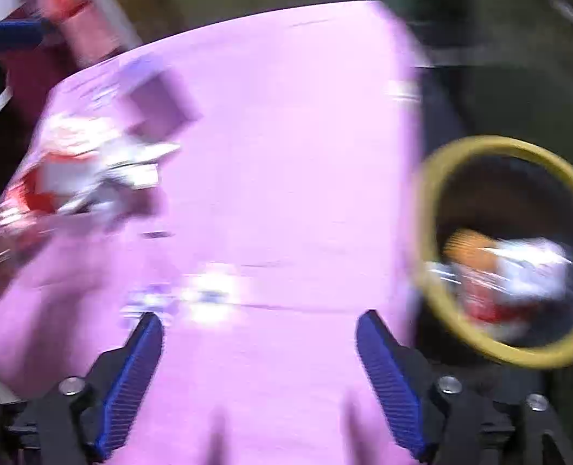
Is the spot at pixel (53,57) less than 2000 millimeters out from the lens? Write 1 for yes and 0 for no.
1
distance from camera to the wrapper seen at (84,176)?
269 millimeters
What's the length of the vector from the spot at pixel (20,449) to the wrapper seen at (84,176)?
269 millimeters
Is the distance from the camera to the spot at pixel (20,449) greater than the distance to the spot at pixel (284,43)? Write 1 for yes and 0 for no.
0
Compute the depth of the spot at pixel (186,233) in camera coordinates.
272 millimeters
How much depth separates the spot at pixel (392,320) from the spot at pixel (452,171)?
102 millimeters
Say the depth of the spot at pixel (112,44).
1166 millimeters
Can you estimate how far the spot at pixel (186,233) is from the spot at pixel (53,57)?
1489 millimeters
